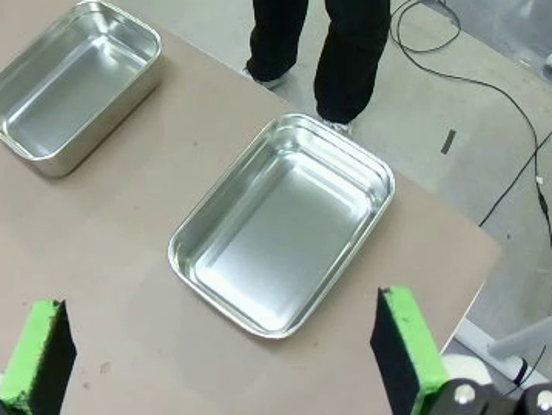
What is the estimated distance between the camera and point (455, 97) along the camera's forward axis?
5.406 ft

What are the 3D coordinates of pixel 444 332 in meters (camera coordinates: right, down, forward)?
(0.153, 0.113, 0.480)

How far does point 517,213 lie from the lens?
1.498m

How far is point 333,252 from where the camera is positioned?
1.663 feet

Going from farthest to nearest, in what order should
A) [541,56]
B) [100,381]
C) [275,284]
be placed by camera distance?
[541,56]
[275,284]
[100,381]

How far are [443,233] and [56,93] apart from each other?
426 millimetres

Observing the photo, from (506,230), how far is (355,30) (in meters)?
0.720

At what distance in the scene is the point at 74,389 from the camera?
445mm

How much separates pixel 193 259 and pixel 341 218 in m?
0.142

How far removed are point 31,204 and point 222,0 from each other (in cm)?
148.1

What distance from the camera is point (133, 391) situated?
17.63 inches

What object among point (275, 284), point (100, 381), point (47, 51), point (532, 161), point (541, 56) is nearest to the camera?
point (100, 381)

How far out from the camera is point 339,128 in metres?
1.537

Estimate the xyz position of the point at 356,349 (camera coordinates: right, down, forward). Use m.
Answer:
(0.072, 0.123, 0.471)

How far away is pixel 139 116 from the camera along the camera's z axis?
21.84 inches

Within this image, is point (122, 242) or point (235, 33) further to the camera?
point (235, 33)

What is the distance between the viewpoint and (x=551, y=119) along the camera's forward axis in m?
1.631

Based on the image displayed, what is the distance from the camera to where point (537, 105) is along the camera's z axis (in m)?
1.649

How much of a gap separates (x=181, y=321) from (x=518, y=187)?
52.40 inches

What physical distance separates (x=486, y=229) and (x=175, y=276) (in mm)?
1199

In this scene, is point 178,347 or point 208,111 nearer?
point 178,347

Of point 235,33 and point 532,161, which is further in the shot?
point 235,33

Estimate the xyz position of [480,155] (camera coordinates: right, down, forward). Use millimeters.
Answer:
(606, -143, 1572)
